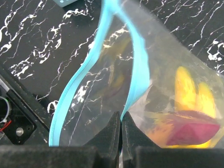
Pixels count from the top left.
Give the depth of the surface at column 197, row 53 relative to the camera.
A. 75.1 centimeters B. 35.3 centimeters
B

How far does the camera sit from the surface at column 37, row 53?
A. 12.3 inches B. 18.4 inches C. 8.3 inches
B

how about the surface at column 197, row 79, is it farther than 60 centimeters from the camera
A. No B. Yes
A

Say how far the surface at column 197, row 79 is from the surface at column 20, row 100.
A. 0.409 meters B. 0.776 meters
A

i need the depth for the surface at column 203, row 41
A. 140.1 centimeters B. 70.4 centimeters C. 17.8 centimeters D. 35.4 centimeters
D

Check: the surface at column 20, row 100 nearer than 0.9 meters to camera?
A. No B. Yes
B

